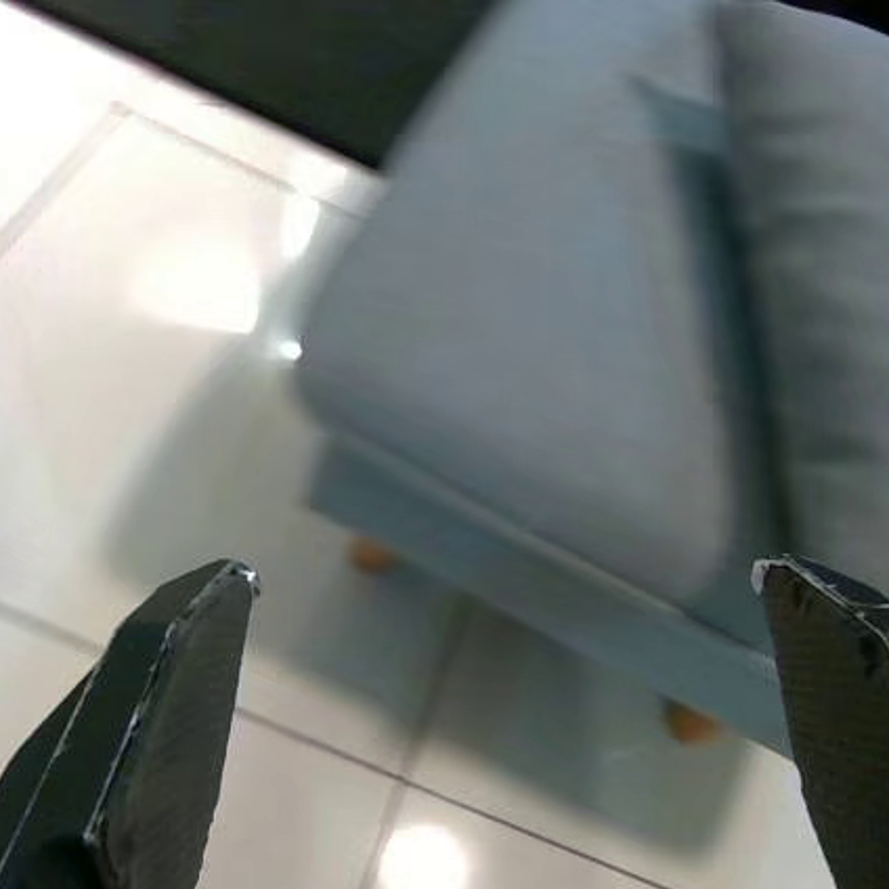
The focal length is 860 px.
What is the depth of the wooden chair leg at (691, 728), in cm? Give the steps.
Real span ≈ 5.4 cm
Endpoints: (665, 716), (713, 738)
Span in the image = √((713 − 665)² + (738 − 716)²) = 53 px
Depth = focal length × real span / span in the image = 860 × 5.4 / 53 = 87.6 cm
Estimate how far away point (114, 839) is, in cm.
7.0
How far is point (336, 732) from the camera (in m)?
0.81
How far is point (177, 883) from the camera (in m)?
0.08
